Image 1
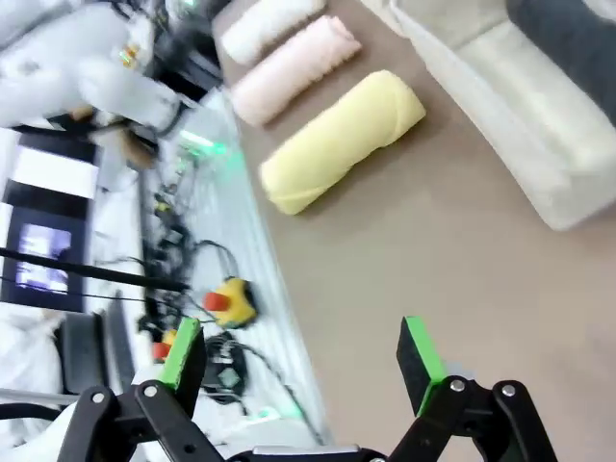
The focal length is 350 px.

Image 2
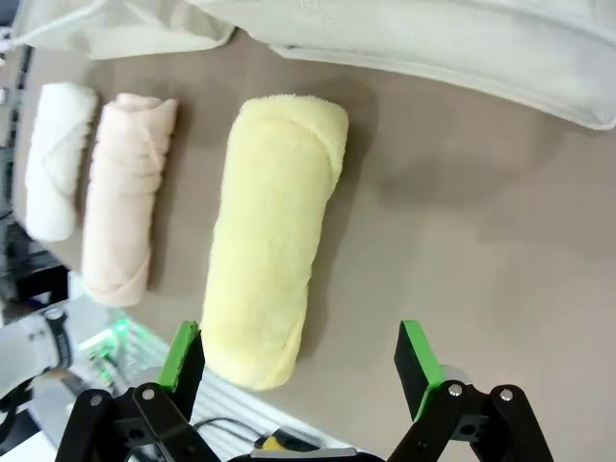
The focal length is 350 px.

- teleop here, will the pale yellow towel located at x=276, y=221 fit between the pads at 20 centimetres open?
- Yes.
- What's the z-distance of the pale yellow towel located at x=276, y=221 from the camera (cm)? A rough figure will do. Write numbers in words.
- Twenty-one centimetres.
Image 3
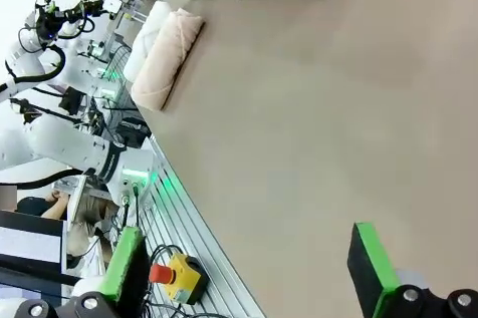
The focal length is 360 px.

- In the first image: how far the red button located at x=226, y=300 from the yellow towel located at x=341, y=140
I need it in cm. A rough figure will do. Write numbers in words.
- Forty-one centimetres.
